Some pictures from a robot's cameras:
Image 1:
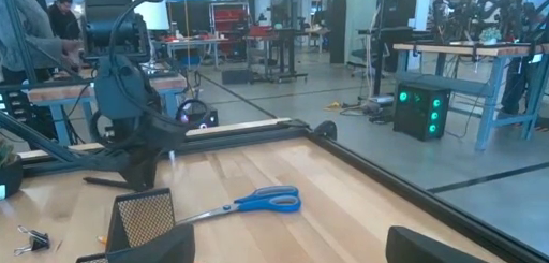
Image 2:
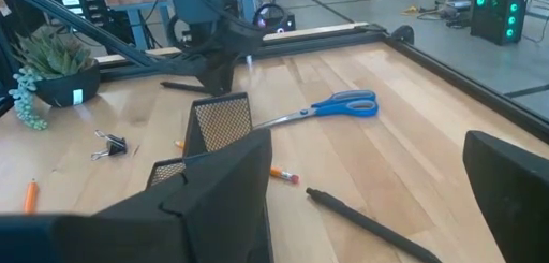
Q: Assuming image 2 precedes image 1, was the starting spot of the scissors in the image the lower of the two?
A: no
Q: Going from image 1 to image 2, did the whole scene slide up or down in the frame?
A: up
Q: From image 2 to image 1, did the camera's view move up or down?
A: up
